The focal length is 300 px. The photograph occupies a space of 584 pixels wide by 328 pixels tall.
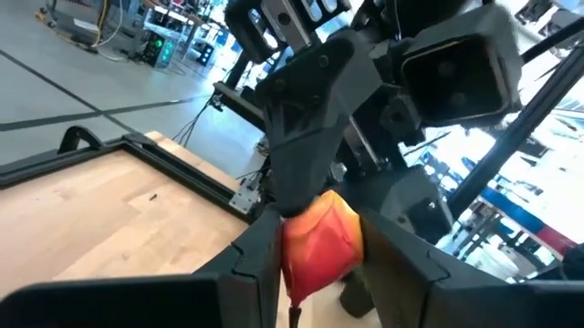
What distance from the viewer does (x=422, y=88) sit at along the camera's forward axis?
6.37 inches

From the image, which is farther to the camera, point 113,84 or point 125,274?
point 113,84

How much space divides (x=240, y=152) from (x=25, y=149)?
1.99 meters

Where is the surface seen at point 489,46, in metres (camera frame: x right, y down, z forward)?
(0.089, -0.055, 0.134)

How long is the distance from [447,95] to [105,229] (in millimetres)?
517

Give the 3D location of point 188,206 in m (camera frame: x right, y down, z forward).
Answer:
(-0.230, 0.085, 0.641)

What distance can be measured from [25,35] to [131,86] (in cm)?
105.5

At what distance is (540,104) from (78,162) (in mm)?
915

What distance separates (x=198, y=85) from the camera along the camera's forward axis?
508.0cm

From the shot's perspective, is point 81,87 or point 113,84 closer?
point 81,87

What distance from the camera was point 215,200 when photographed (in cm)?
70.7

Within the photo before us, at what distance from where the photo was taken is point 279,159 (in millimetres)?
127

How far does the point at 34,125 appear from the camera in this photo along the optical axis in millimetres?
1956

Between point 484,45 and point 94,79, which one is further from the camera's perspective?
point 94,79

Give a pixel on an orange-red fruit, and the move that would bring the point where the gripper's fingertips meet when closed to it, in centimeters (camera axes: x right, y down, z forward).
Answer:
(319, 239), offset (-0.2, 0.4, -1.5)

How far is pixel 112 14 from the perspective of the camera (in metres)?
4.20

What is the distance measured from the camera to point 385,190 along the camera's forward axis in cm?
16.0

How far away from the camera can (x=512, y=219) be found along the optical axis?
382.7 cm
